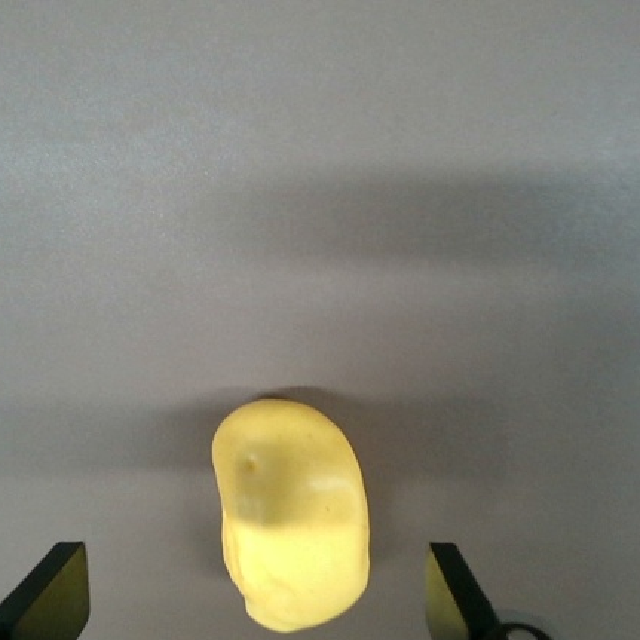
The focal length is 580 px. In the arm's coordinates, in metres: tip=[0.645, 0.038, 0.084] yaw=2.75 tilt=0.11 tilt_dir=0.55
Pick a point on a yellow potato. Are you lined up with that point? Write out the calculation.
Yellow potato: pixel (291, 489)
Going straight down, the gripper lands at: (267, 538)
Error right in the image ≈ 0.008 m
Error up in the image ≈ 0.016 m
Image right, in the arm's axes = (cos(yaw), sin(yaw)) = (cos(2.75), sin(2.75)) = (-0.924, 0.382)
Image up, in the arm's axes = (-sin(yaw), cos(yaw)) = (-0.382, -0.924)
Move = error right * image right + error up * image up = 0.008 * (-0.924, 0.382) + 0.016 * (-0.382, -0.924) = (-0.014, -0.012) m
Goal = tip + move = (0.645, 0.038) + (-0.014, -0.012) = (0.631, 0.026) m
Distance to move = sqrt((-0.014)^2 + (-0.012)^2) = 0.018 m
Lined up (within 0.02 m)? 0.018 < 0.02, so yes
